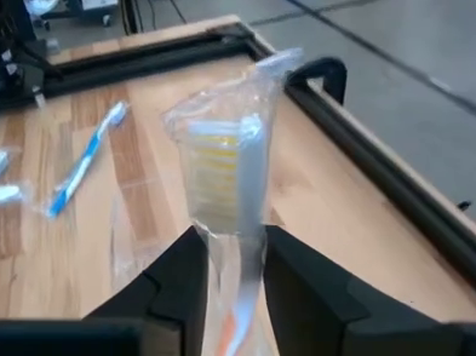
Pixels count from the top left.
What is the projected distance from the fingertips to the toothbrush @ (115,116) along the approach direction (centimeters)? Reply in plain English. The forward distance from the fingertips along the gripper's pointing direction to the toothbrush @ (115,116) is 37.8 centimeters.
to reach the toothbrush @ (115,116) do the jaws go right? nope
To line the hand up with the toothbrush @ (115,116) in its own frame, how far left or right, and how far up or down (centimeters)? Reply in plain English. Aligning the claw with the toothbrush @ (115,116) in the gripper frame takes 11.1 centimeters left and 4.8 centimeters down.
